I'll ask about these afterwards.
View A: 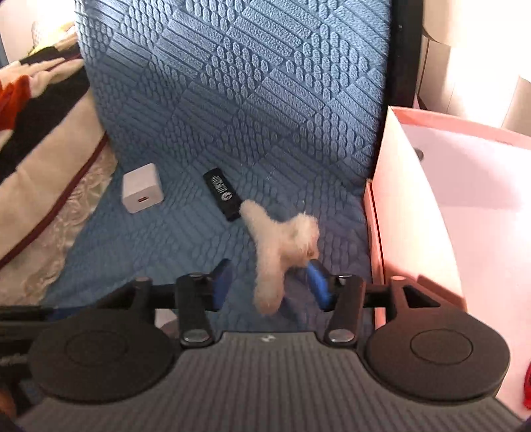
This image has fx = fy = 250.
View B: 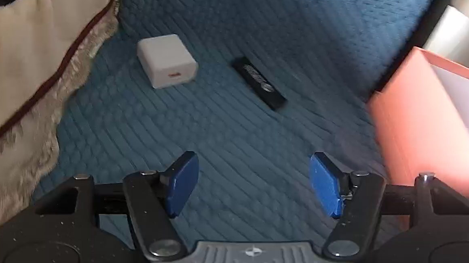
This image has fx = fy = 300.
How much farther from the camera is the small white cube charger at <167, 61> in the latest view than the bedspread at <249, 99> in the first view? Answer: 6.8 centimeters
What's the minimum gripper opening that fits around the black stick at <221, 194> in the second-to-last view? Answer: 2.2 centimeters
